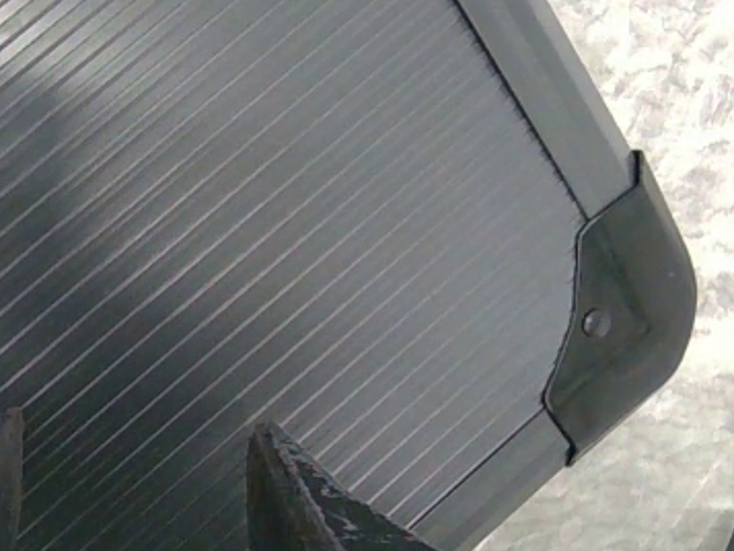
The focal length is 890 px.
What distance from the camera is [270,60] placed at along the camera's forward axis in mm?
152

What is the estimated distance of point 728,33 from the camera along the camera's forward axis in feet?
1.066

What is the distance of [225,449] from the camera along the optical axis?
0.520ft

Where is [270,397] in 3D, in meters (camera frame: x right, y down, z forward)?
(-0.018, 0.022, 0.161)

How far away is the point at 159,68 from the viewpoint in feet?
0.471

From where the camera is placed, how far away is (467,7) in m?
0.166

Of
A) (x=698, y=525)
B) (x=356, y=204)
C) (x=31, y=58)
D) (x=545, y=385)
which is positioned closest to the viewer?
(x=31, y=58)

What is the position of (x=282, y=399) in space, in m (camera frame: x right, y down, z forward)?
(-0.016, 0.023, 0.162)

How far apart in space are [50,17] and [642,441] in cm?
26.8

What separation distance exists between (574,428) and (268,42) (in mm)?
98

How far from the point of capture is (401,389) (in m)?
0.172

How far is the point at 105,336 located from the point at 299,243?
0.038m

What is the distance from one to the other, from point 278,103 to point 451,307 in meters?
0.051

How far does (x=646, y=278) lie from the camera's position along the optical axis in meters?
0.190

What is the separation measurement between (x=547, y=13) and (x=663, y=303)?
0.062 meters

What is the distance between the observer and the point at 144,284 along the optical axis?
14.7 cm

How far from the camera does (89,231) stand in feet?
0.466

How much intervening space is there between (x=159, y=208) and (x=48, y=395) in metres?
0.037

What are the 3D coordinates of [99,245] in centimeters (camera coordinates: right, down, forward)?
(-4.4, -0.5, 14.3)

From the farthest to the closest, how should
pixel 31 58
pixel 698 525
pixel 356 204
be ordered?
pixel 698 525, pixel 356 204, pixel 31 58

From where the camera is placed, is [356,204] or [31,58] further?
[356,204]

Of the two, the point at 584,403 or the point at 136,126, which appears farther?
the point at 584,403

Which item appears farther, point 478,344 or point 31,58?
point 478,344
